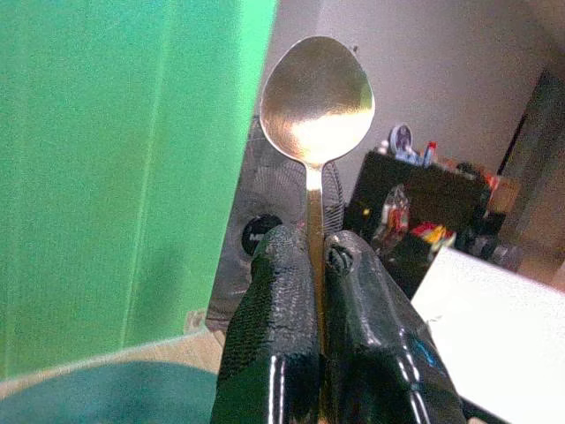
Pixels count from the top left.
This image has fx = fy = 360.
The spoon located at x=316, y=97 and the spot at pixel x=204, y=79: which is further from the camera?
the spot at pixel x=204, y=79

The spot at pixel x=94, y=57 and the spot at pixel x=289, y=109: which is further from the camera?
the spot at pixel x=94, y=57

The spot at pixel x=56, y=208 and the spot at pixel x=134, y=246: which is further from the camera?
the spot at pixel x=134, y=246

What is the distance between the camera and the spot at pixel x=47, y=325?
28.4 cm

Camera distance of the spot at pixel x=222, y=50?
29.3 cm

